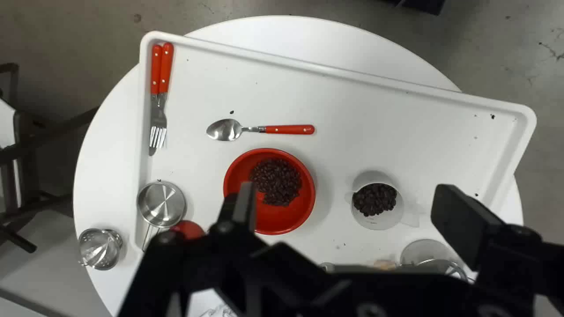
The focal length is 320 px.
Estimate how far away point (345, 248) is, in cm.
63.6
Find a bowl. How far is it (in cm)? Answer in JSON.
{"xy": [279, 219], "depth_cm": 63.2}
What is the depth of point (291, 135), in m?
0.595
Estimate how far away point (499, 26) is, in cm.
112.6
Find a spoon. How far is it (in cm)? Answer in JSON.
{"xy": [226, 129], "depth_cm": 61.8}
